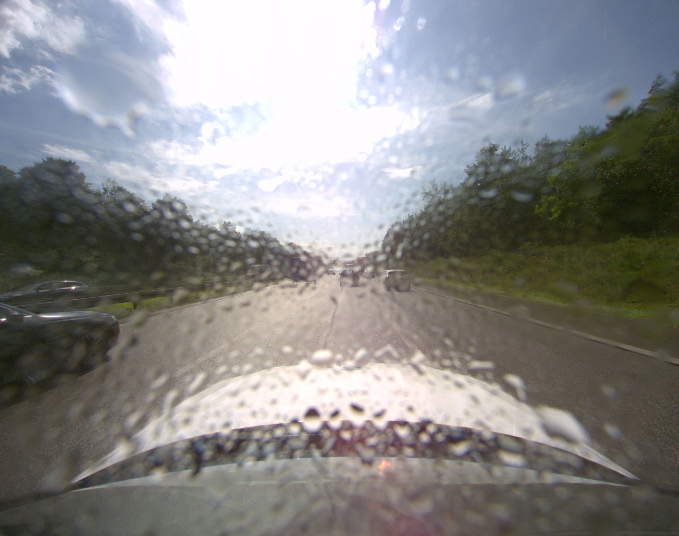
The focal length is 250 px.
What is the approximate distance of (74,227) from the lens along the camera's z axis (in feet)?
112

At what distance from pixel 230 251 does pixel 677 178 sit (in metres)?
80.3

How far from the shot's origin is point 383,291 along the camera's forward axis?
53.9 ft

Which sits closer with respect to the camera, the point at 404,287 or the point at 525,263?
the point at 404,287

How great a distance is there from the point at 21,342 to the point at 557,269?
20781mm

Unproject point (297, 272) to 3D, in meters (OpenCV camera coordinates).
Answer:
(-4.23, 0.51, 23.02)

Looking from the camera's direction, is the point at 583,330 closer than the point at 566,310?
Yes

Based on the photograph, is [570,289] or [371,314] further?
[570,289]

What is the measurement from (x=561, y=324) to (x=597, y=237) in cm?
1723

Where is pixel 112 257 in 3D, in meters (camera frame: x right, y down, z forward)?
(-35.23, -1.41, 38.65)

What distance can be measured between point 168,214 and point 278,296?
139ft

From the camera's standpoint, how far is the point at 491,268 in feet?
70.3

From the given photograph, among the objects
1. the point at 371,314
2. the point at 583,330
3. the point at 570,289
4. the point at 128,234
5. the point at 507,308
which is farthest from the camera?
the point at 128,234

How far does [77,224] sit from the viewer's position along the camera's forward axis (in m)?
34.7

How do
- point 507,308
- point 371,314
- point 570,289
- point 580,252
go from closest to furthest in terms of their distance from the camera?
point 371,314
point 507,308
point 570,289
point 580,252

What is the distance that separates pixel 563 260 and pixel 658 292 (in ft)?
22.3

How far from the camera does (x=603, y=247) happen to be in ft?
47.8

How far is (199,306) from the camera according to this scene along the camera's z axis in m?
10.6

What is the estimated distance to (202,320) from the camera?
25.1ft

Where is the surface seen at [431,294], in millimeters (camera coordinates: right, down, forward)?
(4930, 1555, 14386)

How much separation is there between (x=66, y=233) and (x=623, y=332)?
4951 cm

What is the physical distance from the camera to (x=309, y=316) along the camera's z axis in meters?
8.11

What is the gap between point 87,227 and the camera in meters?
36.0
